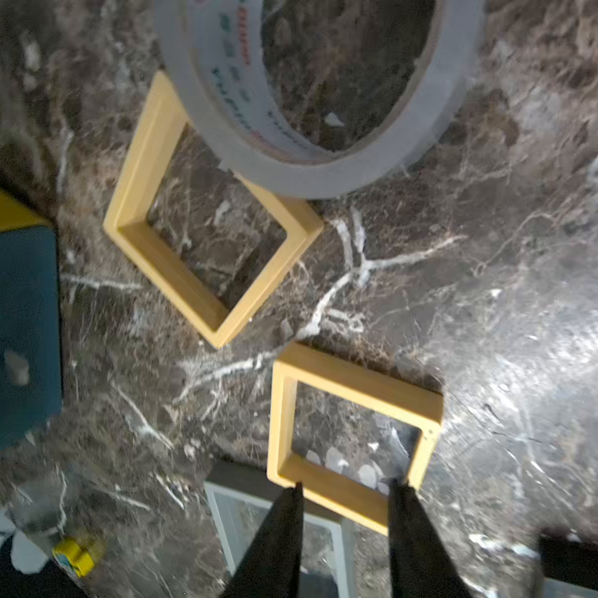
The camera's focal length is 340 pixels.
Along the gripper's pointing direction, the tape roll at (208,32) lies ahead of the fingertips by 75 millimeters.
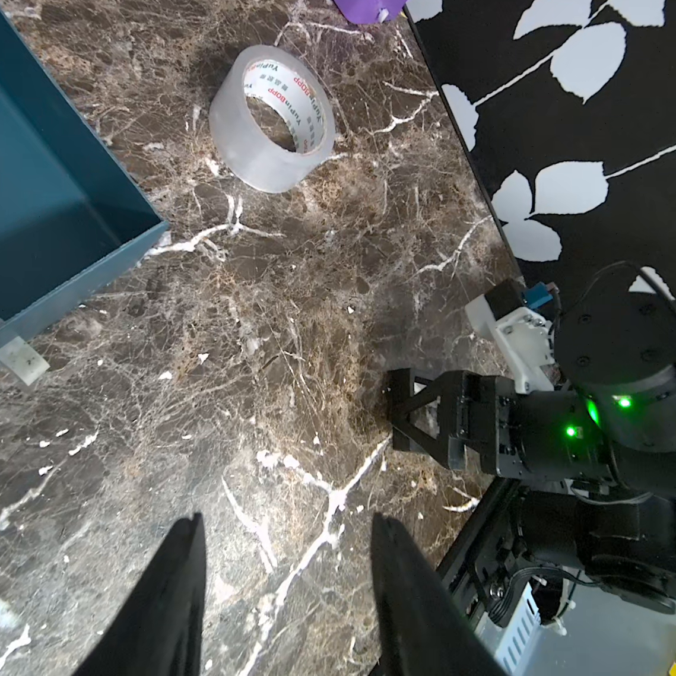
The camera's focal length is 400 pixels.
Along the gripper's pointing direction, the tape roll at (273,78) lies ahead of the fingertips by 329 millimeters.
